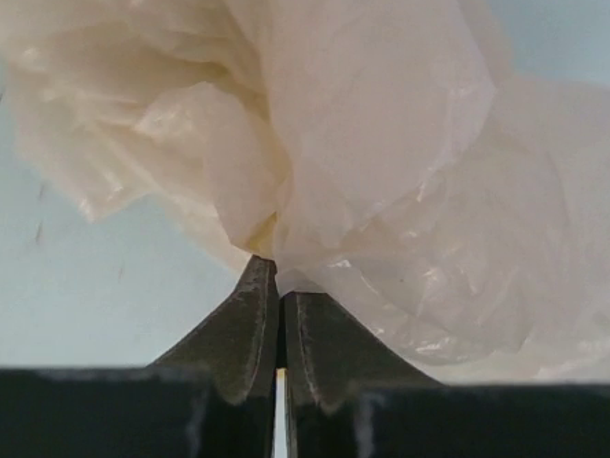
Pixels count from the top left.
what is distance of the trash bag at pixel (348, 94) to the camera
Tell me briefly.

0.165 m or so.

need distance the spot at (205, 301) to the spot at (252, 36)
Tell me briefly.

About 0.118 m apart.

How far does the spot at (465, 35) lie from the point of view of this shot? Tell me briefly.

About 0.199 m from the camera.

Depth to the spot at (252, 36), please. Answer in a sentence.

It's 0.198 m away.

